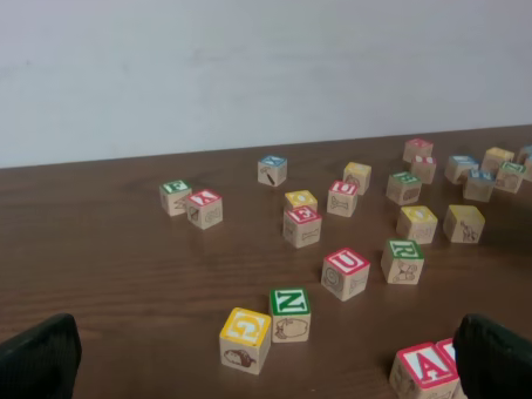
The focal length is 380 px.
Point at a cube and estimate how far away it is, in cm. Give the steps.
Pixel: (244, 335)
Endpoints: (236, 369), (253, 311)
Span in the image = √((253 − 236)² + (369 − 311)²) = 60 px
Actual span ≈ 4.2 cm
Distance from the camera = focal length × actual span ÷ span in the image = 380 × 4.2 ÷ 60 = 26.6 cm
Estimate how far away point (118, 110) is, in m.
0.563
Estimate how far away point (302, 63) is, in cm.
59.2
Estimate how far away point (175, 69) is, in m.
0.552
